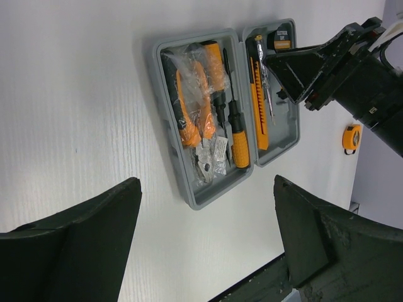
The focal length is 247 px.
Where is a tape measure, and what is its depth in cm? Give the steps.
Pixel: (351, 138)
Edges: (349, 155), (353, 123)
Apparent span = √((353 - 349)² + (155 - 123)²) = 32 px
Real span ≈ 8.6 cm
Depth = focal length × real span / apparent span = 247 × 8.6 / 32 = 66.4 cm
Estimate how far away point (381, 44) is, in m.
0.234
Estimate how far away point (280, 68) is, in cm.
31.7
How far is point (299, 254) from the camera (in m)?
0.106
